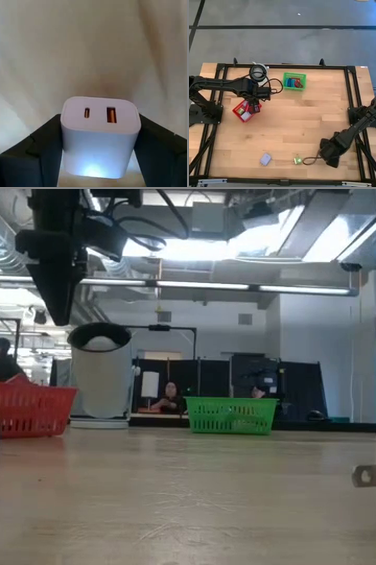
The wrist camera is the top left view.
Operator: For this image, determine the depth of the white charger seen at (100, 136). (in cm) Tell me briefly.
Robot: Looking through the camera, the white charger seen at (100, 136) is about 8.2 centimeters away.
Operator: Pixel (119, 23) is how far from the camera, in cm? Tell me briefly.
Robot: From the lens, pixel (119, 23) is about 8.5 centimeters away.
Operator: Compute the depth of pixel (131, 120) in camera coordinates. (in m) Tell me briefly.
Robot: In camera coordinates, pixel (131, 120) has a depth of 0.086 meters.
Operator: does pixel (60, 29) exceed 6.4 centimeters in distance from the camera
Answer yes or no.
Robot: Yes.
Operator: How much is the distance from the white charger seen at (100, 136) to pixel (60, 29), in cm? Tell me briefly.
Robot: The distance from the white charger seen at (100, 136) to pixel (60, 29) is 5.9 centimeters.
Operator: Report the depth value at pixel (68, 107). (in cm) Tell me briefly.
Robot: Measured from the camera, pixel (68, 107) is 9.0 centimeters away.
